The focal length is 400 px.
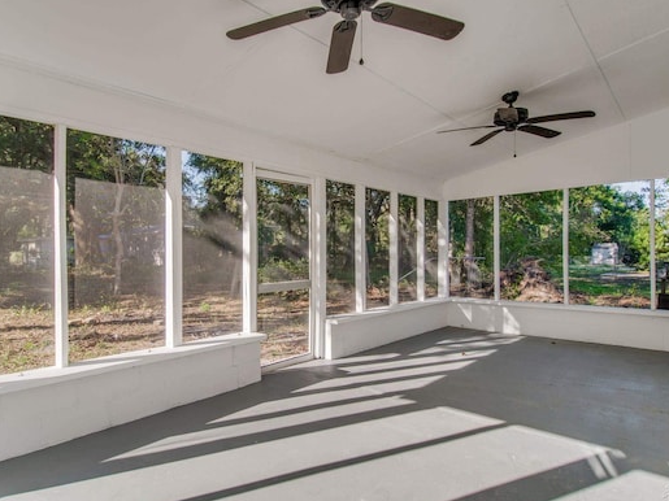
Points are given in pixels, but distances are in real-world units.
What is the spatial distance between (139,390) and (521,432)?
2.97 meters

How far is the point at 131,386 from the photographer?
3132mm

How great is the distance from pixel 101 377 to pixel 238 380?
1286 millimetres

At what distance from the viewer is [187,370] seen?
3490 mm

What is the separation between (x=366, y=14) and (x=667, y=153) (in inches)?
194

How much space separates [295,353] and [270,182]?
2.08 meters

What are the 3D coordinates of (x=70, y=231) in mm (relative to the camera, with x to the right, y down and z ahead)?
(-2027, -144, 2976)

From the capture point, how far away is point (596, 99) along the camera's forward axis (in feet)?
15.6

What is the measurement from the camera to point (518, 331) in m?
6.47

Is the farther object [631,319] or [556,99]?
[631,319]

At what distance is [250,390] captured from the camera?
385 centimetres

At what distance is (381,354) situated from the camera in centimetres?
524

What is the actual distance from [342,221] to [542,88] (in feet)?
8.90

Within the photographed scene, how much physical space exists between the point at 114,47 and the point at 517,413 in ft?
13.3

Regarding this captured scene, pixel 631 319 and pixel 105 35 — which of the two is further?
pixel 631 319

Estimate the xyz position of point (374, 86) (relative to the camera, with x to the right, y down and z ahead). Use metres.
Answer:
(0.37, -1.51, 3.66)

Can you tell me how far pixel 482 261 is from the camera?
6956 mm

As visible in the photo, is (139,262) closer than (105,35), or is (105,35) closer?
(105,35)

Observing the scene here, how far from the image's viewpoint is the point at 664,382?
4.14 meters

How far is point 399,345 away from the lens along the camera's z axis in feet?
18.9

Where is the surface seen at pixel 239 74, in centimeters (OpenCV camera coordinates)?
(-75, -139, 311)

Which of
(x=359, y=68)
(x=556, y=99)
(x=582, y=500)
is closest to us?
(x=582, y=500)

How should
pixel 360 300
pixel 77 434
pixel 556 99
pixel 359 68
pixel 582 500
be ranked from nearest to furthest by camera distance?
pixel 582 500, pixel 77 434, pixel 359 68, pixel 556 99, pixel 360 300
